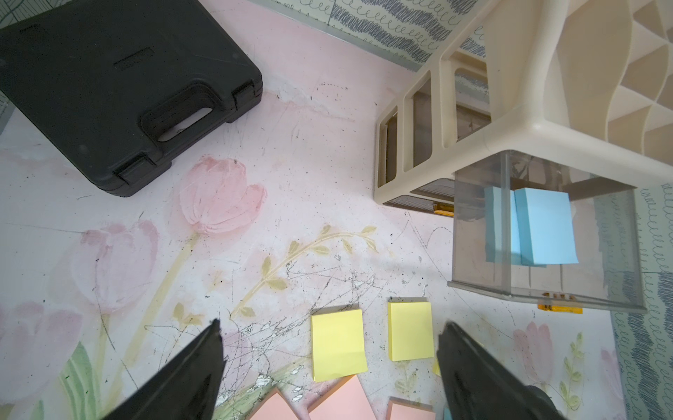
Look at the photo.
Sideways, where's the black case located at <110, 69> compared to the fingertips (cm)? About 24.7 cm to the left, I think.
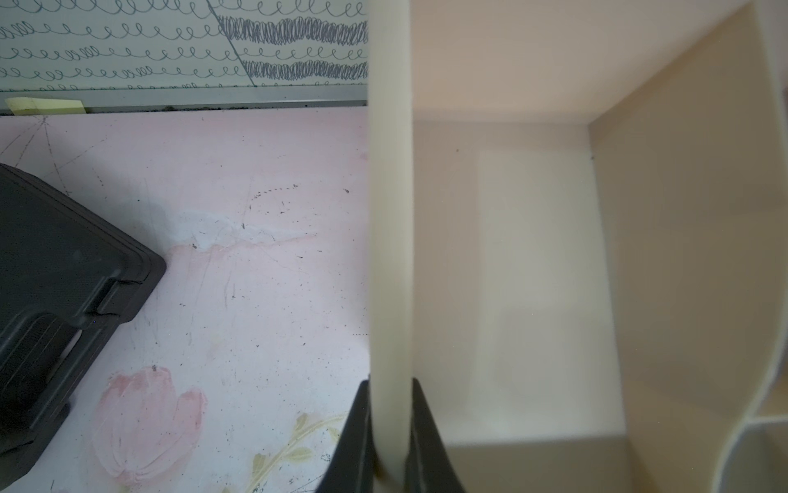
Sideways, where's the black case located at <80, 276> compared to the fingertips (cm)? About 27.1 cm to the left, I think.
